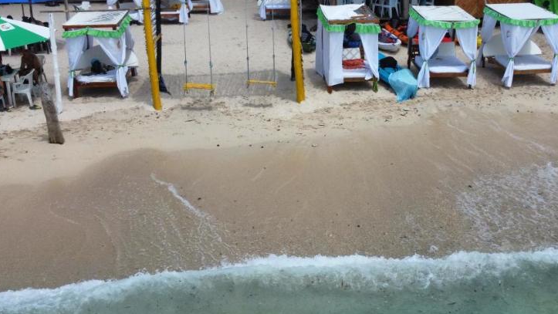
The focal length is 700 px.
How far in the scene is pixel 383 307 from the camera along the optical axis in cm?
771

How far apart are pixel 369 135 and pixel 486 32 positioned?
4723 millimetres

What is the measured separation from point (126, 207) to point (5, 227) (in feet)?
4.79

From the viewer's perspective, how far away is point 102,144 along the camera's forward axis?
10863mm

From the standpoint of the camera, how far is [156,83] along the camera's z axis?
12153 mm

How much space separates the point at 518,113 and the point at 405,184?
3565 mm

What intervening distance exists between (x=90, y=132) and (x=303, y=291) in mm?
5084

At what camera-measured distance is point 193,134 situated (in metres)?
11.2

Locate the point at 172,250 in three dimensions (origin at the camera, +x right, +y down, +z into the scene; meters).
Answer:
(-1.27, 1.11, 8.49)

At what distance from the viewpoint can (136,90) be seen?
13281 millimetres

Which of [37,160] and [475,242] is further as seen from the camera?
[37,160]

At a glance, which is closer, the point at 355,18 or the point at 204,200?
the point at 204,200

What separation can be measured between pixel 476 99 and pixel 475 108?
53 centimetres

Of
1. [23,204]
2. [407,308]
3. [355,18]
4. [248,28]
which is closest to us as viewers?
[407,308]

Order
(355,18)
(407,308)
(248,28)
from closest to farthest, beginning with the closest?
(407,308) → (355,18) → (248,28)

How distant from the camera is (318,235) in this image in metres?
8.67

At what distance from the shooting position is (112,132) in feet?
37.1

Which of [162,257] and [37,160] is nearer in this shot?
[162,257]

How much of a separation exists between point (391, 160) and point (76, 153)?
15.4ft

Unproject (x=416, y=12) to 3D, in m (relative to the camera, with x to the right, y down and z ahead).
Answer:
(2.65, -2.78, 13.24)

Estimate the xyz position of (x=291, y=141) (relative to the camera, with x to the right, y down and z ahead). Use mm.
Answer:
(196, -242, 10857)

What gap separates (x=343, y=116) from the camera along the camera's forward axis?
1184cm

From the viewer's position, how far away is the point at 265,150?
1057 cm
